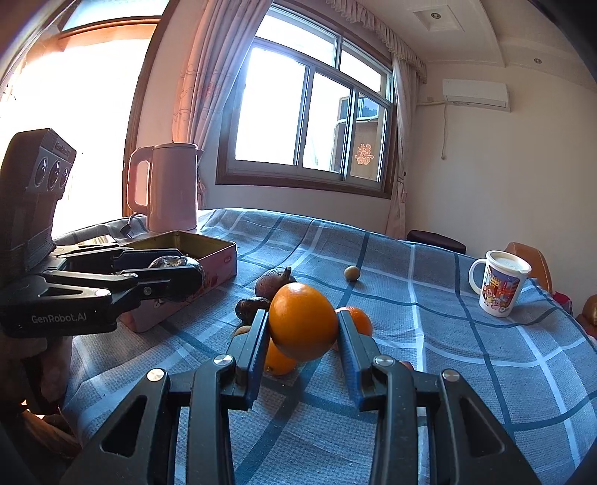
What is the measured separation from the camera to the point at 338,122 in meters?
1.73

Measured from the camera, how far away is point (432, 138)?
2.03 m

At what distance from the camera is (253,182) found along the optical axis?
135.9 cm

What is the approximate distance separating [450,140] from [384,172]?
90.6 centimetres

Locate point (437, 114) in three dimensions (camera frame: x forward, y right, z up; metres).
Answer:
(1.896, 1.555, 1.625)

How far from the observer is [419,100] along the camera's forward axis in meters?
1.98

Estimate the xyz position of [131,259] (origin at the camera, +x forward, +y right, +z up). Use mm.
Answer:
(143, -132, -2)

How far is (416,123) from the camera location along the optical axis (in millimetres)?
2127

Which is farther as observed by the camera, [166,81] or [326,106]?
[326,106]

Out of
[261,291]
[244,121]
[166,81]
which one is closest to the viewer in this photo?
[261,291]

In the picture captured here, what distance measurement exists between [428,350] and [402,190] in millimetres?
2402

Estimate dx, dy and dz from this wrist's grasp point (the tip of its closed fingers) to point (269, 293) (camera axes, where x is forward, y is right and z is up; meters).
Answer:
(0.124, -0.037, -0.004)

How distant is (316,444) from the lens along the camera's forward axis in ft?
0.37

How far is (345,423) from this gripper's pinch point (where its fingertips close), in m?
0.09

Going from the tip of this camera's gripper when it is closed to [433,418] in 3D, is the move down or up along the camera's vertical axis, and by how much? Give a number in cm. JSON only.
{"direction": "down", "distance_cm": 1.9}

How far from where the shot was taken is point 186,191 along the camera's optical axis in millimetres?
489

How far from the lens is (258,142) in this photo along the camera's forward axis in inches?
54.20

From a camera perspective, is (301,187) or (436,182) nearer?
(301,187)

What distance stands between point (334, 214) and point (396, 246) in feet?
4.84

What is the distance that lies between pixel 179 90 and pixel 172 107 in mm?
101

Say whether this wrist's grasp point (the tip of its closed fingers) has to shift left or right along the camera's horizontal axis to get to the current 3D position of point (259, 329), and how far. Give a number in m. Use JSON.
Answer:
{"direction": "left", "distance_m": 0.020}

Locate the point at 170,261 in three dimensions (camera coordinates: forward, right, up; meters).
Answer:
(0.145, -0.094, -0.003)

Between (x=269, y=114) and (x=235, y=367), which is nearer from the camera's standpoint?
(x=235, y=367)

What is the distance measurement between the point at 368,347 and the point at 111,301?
0.12 metres

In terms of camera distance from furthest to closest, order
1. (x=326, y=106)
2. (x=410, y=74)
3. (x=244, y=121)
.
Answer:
(x=410, y=74)
(x=326, y=106)
(x=244, y=121)

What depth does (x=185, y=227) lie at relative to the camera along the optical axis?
0.51m

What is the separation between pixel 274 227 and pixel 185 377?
47.5cm
